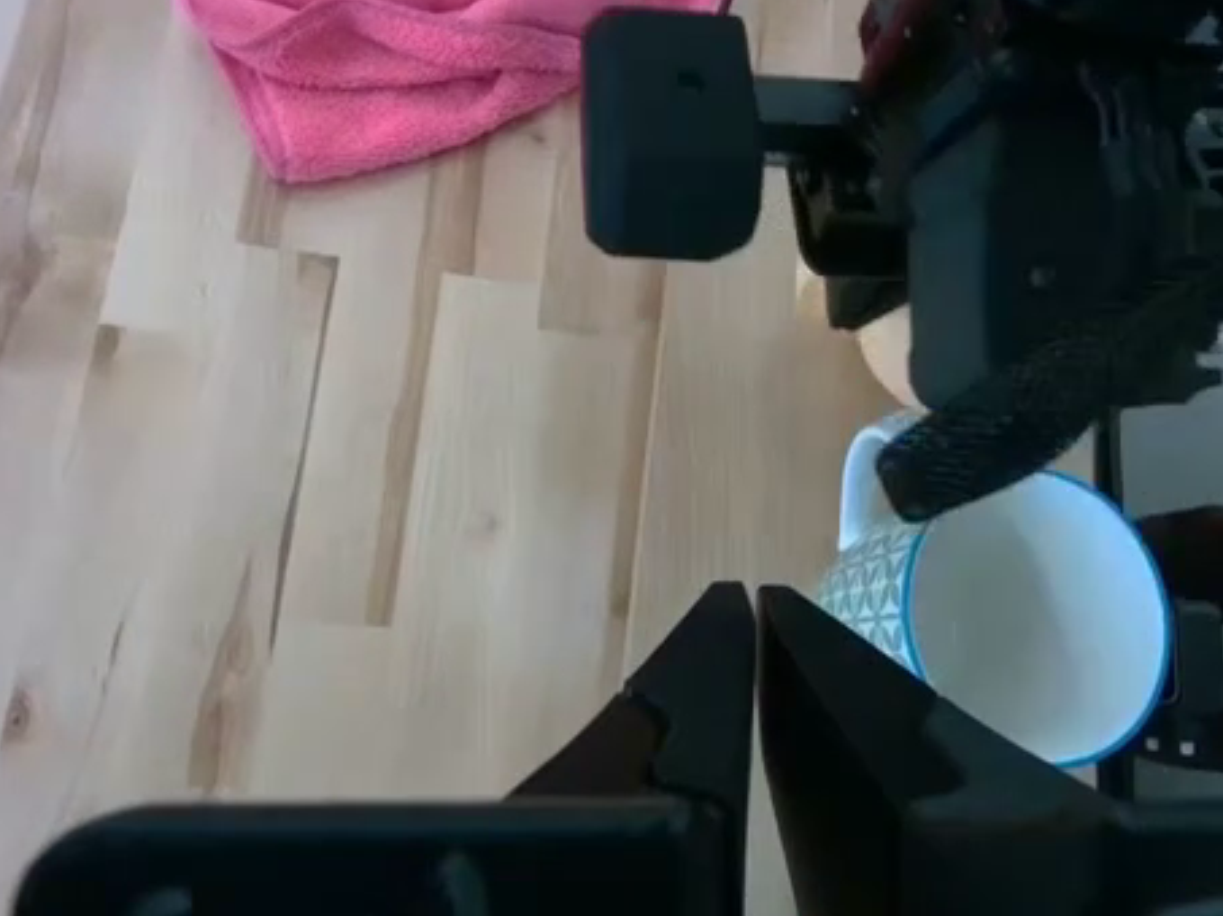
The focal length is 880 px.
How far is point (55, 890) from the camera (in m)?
0.035
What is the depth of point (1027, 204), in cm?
17.3
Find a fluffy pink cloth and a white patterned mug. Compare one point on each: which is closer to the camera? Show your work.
Fluffy pink cloth: pixel (382, 63), depth ~ 38.2 cm
White patterned mug: pixel (1005, 595), depth ~ 30.5 cm
Comparison: 30.5 < 38.2
Closer to the camera: white patterned mug
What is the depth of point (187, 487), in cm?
34.7
